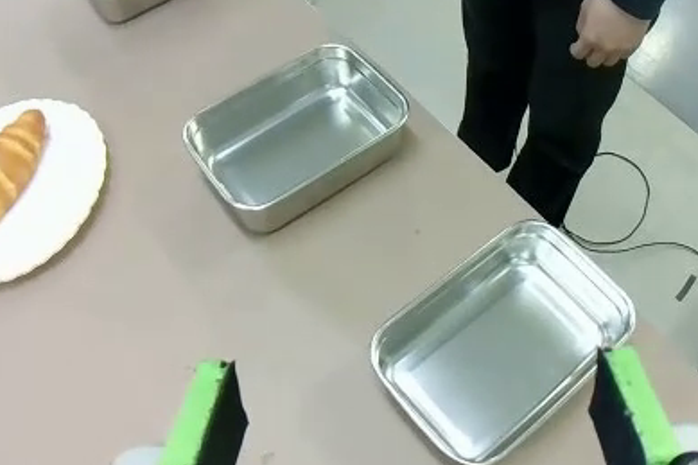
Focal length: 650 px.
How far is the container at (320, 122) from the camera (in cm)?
60.8
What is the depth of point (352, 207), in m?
0.58
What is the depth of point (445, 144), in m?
0.62
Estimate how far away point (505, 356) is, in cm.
50.2
